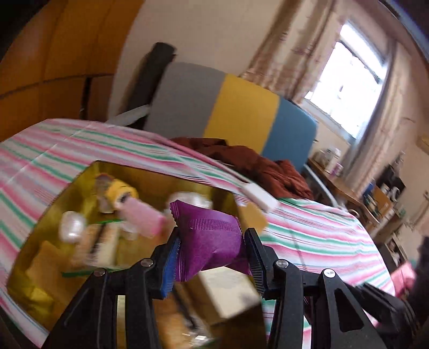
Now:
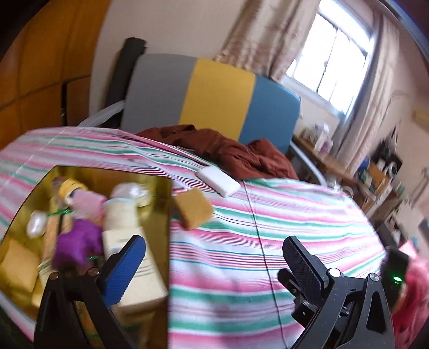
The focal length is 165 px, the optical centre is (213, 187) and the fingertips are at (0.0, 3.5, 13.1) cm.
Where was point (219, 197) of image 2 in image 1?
[263, 212]
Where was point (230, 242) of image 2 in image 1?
[280, 253]
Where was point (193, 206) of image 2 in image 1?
[253, 219]
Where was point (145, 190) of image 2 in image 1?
[209, 200]
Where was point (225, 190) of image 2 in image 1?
[269, 206]
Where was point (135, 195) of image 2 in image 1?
[199, 205]
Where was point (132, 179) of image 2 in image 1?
[188, 188]
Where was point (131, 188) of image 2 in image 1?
[193, 198]
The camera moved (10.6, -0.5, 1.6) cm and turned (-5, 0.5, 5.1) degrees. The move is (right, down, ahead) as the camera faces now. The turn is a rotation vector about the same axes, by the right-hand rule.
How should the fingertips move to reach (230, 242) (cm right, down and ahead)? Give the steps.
Same point in image 1: (280, 253)
Lens distortion: too large to triangulate
Estimated depth ≈ 28.0 cm
Right of the camera ≈ 3.1 cm
Down from the camera ≈ 9.6 cm
Offset = (right, down, depth) - fingertips = (3.1, 9.6, 28.0) - (0.0, 3.5, 13.1) = (3.1, 6.1, 14.9) cm
Between the fingers? no
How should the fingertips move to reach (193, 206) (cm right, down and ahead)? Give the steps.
Same point in image 1: (253, 219)
Lens distortion: small
Corrected for the turn = (253, 219) rotated by (5, -0.5, -5.1) degrees = (253, 201)
Disparity in x = 253 - 193 = 60 px
Pixels from centre = 253 - 213 = 40 px
Depth = (focal length × move right - pixels from centre × move ahead) / disparity = (165 × 10.6 - 40 × 1.6) / 60 = (1749 - 64) / 60 = 1685 / 60 = 28.1 cm
Right of the camera = (x - centre x) × depth / focal length = (193 - 213) × 28.1 / 165 = -3.4 cm
Down from the camera = (y - centre y) × depth / focal length = (206 - 187) × 28.1 / 165 = 3.2 cm
Offset = (right, down, depth) - fingertips = (-3.4, 3.2, 28.1) - (0.0, 3.5, 13.1) = (-3.4, -0.3, 15.0) cm
Between the fingers? no
